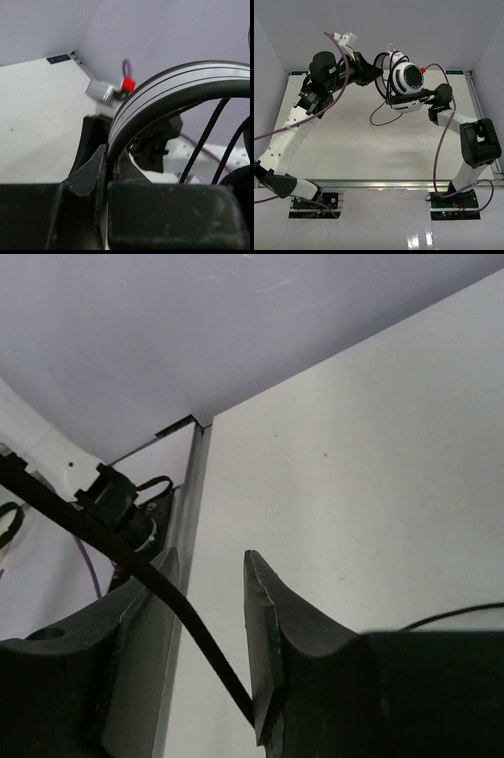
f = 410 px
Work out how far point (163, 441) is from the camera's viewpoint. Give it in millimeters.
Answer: Around 862 millimeters.
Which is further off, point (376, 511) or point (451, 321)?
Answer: Point (451, 321) is the farther one.
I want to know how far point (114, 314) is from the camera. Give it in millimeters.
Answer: Estimated at 703 millimeters.
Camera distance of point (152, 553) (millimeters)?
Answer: I'd say 616 millimeters.
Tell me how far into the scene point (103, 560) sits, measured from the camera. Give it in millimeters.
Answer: Looks like 692 millimeters.
